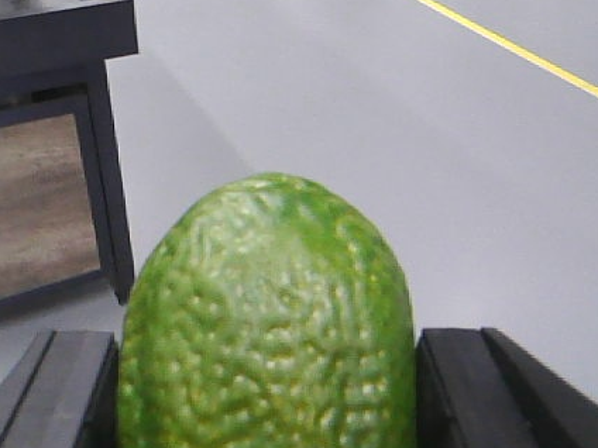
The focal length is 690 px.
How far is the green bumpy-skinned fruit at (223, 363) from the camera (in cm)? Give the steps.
Actual size ~ 4.6 cm
Edge pixels: (120, 363), (413, 363)
Apparent size = 413 - 120 = 293 px
Distance = focal length * actual size / apparent size = 690 * 4.6 / 293 = 10.8 cm
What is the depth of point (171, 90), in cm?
250.9
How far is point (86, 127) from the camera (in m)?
1.335
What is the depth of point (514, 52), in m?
2.880
